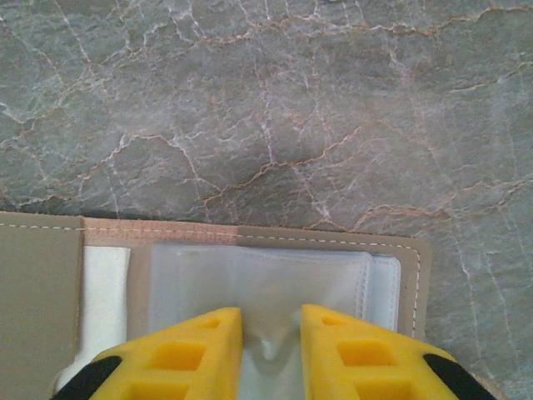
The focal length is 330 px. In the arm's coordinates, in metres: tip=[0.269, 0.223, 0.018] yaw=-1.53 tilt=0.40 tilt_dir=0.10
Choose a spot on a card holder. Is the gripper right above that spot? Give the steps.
Card holder: at (250, 236)
Going straight down, the gripper lands at: (271, 312)
Error right in the image ≈ -0.006 m
Error up in the image ≈ 0.023 m
Image right, in the arm's axes = (cos(yaw), sin(yaw)) = (cos(-1.53), sin(-1.53)) = (0.041, -0.999)
Image up, in the arm's axes = (-sin(yaw), cos(yaw)) = (0.999, 0.041)
Move = error right · image right + error up · image up = -0.006 · (0.041, -0.999) + 0.023 · (0.999, 0.041) = (0.023, 0.007) m
Target = tip + move = (0.269, 0.223) + (0.023, 0.007) = (0.292, 0.230) m
Distance to move = √(0.023² + 0.007²) = 0.024 m
Lined up (within 0.02 m)? 0.024 ≥ 0.02, so no
